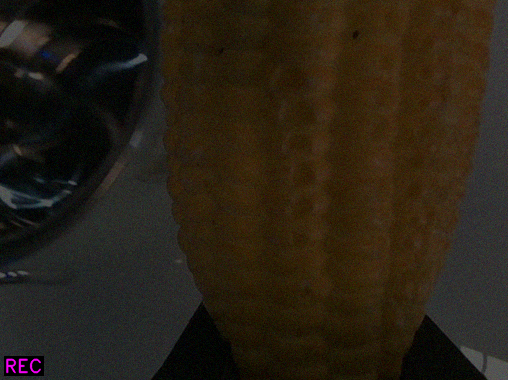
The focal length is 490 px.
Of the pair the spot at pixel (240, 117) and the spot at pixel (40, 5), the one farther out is the spot at pixel (40, 5).
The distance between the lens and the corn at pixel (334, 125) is 6.2 cm.
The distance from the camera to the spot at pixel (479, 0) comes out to 6.5 cm.
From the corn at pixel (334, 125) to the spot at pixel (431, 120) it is 1.4 cm.
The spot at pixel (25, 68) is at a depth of 38.0 cm.
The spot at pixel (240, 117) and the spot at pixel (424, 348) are 4.2 cm apart.
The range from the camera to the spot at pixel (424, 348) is 7.0 cm.
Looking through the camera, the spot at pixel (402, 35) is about 6.0 cm away.
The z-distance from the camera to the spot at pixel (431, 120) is 6.4 cm.
